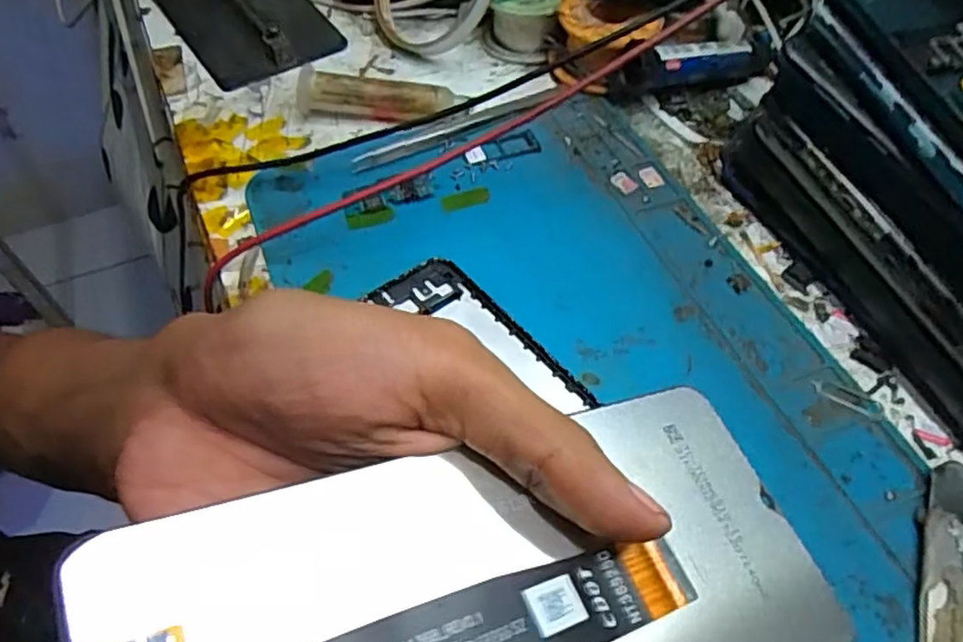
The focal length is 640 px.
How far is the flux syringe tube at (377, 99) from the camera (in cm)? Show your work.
Opposite edges: (296, 91), (453, 105)
Physical span ~ 8.2 cm
Apparent span = sqrt((453 - 296)**2 + (105 - 91)**2) = 158 px
Distance from the camera = focal length * physical span / apparent span = 640 * 8.2 / 158 = 33.2 cm
